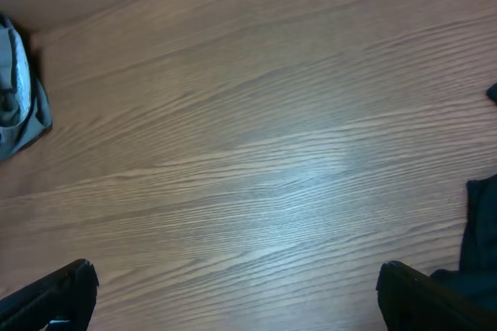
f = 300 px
Q1. Looking down the gripper's axis, how far ahead of the tips is the black garment at <494, 278> (centimeters)? Just the number.
A1. 19.4

Q2. How far apart sideways are the gripper tips and the black garment at <494, 278>, and in what direction (centimeters)? Just the number. Positive means right.
A2. 30.0

Q3. Along the gripper frame's vertical axis, how far is the black garment at <494, 278> from where the gripper points (centimeters)? Just the number. Count up as positive.
A3. -19.3

